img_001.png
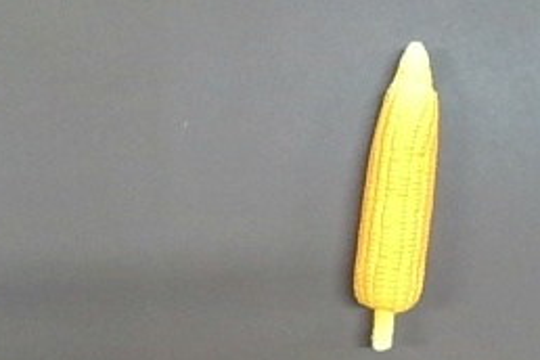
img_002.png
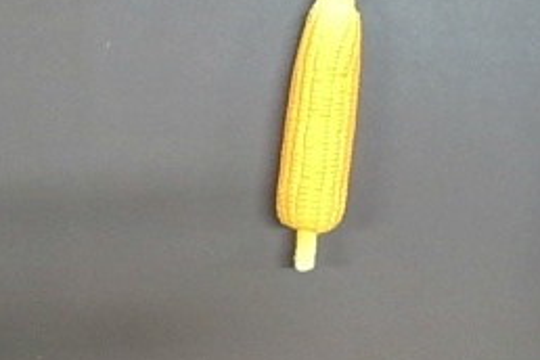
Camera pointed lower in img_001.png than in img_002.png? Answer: no
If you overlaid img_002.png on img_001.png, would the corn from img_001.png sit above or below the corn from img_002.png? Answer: below
